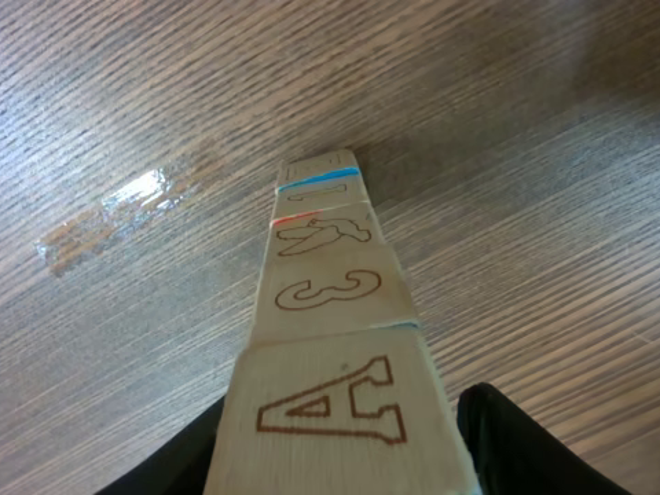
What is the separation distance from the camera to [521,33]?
0.542 ft

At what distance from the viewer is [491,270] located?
20.8cm

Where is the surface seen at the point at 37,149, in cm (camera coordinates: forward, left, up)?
(17.8, 11.0, 3.7)

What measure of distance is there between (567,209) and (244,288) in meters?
0.152

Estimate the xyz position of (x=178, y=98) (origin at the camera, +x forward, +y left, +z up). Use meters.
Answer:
(0.172, 0.056, 0.056)

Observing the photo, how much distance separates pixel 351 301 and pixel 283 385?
2.1cm

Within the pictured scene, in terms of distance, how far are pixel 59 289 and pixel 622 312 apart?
10.71 inches

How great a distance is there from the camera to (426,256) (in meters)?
0.204

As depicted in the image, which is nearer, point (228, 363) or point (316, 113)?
point (316, 113)

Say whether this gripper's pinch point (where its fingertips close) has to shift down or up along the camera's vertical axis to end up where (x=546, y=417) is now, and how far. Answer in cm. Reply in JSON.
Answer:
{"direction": "down", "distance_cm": 6.6}

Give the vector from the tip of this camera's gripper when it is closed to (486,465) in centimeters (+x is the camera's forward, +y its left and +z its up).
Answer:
(-1.3, -2.2, -0.7)

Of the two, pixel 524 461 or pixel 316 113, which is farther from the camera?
pixel 316 113

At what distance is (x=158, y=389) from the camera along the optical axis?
0.228 meters

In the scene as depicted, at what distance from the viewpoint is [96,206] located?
18.8 centimetres

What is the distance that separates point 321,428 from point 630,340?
0.241 m

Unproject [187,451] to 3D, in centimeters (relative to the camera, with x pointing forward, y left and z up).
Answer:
(6.6, 2.0, -2.9)

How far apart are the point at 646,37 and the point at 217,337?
22.5 cm

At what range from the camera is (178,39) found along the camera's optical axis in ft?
0.537

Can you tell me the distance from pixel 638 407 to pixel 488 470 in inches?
9.37

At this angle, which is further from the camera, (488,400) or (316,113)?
(316,113)

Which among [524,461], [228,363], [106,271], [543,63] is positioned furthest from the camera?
[228,363]

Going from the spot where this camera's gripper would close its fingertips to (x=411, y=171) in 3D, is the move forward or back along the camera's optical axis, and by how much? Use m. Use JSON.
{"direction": "forward", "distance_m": 0.092}

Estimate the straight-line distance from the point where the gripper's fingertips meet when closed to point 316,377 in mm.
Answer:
35

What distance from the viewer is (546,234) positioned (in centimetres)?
20.1

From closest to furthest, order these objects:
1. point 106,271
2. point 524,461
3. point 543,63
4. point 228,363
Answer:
1. point 524,461
2. point 543,63
3. point 106,271
4. point 228,363

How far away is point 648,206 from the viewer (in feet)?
0.647

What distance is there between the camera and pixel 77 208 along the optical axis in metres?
0.188
